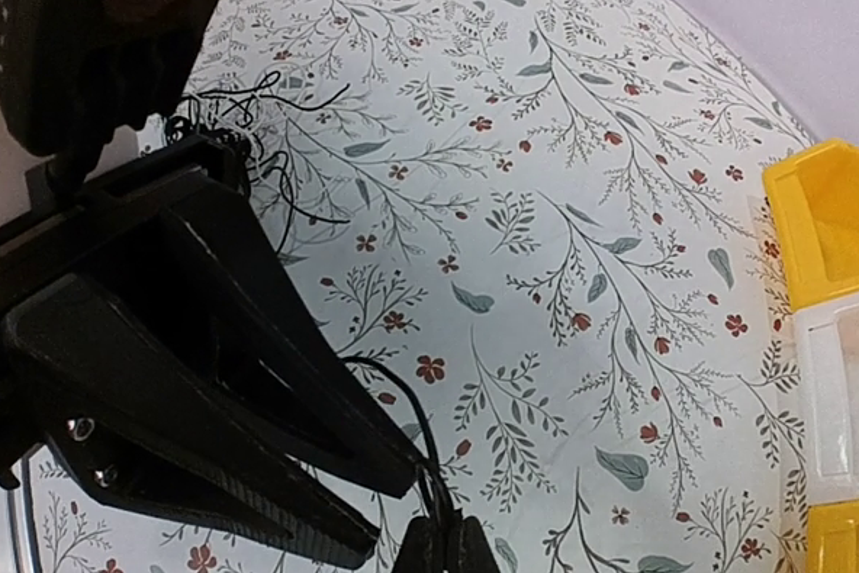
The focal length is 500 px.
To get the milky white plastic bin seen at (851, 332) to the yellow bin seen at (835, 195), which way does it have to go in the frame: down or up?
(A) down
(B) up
B
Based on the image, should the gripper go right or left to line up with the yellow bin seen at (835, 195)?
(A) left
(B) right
B
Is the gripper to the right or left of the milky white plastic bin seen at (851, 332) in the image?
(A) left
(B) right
A
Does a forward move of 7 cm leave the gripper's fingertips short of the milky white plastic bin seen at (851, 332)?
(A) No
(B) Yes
B
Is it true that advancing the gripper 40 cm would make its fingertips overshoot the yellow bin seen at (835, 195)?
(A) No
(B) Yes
B
